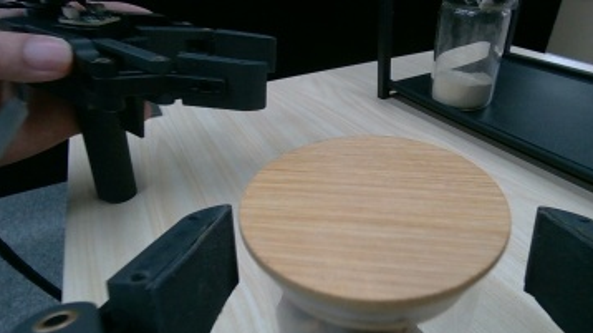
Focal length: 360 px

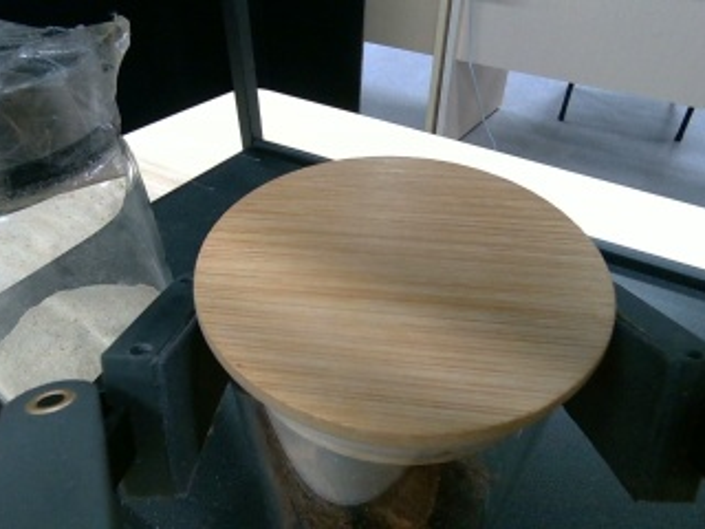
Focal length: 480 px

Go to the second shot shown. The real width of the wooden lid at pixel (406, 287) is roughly 5 centimeters.
